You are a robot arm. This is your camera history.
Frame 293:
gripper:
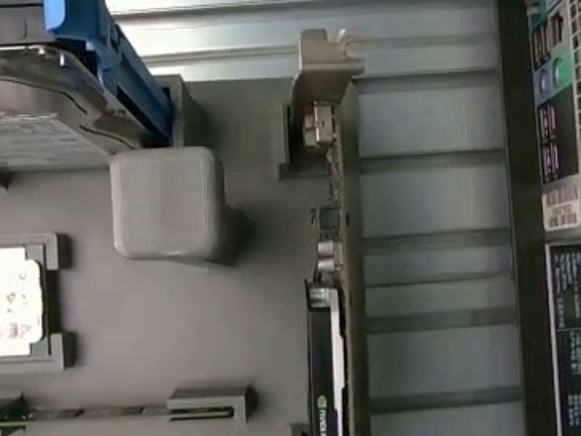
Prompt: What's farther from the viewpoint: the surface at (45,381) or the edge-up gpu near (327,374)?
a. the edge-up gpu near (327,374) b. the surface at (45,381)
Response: b

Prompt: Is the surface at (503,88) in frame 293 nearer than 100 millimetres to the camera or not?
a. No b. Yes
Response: a

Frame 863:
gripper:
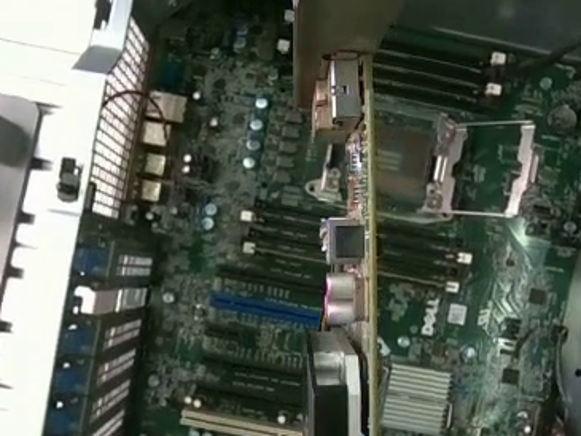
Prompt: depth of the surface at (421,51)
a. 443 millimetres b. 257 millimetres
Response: a

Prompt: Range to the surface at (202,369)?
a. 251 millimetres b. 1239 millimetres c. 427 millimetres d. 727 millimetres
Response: c

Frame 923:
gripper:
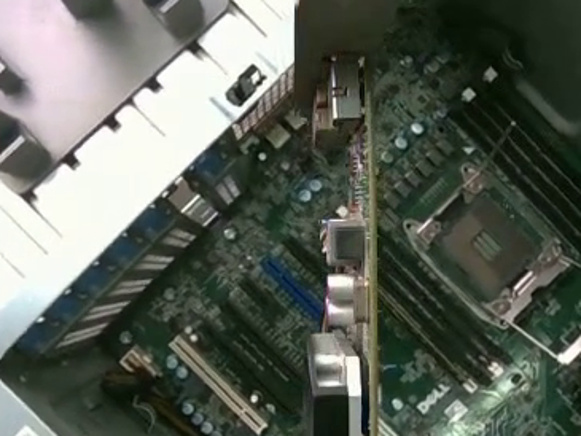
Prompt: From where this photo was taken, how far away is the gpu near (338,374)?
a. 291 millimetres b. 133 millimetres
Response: b

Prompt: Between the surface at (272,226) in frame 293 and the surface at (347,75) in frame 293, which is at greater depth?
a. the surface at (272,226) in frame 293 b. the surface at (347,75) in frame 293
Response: a

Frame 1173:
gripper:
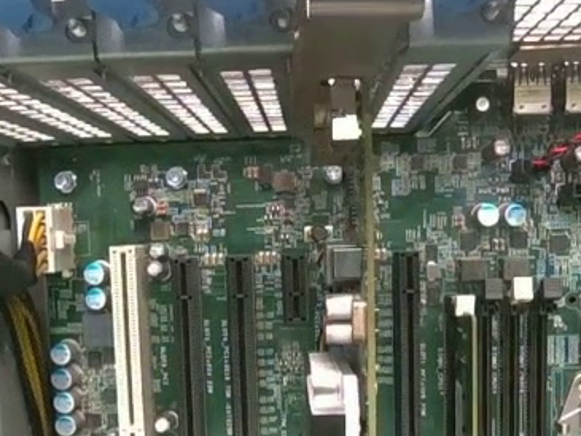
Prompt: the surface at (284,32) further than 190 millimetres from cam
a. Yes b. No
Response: b

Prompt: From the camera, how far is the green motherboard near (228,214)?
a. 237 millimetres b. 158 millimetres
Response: a

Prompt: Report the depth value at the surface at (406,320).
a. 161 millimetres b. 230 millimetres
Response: b

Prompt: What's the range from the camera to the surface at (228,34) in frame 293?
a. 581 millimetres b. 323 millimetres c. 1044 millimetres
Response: b

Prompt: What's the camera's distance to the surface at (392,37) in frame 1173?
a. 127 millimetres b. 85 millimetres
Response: a

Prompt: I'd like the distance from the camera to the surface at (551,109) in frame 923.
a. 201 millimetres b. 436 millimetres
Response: b

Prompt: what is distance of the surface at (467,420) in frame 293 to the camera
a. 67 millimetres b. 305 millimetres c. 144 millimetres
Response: b

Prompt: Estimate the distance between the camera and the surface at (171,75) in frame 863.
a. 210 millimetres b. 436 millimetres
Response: b

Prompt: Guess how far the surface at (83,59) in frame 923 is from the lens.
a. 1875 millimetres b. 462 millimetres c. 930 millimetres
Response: b

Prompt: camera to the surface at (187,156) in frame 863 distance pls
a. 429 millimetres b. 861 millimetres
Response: a

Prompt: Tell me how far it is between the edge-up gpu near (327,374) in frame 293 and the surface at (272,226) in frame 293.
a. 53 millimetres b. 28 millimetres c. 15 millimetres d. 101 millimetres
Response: d

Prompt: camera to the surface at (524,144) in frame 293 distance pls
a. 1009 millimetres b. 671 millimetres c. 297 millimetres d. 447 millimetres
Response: c

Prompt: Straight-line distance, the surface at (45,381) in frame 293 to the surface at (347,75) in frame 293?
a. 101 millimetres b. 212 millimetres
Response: b

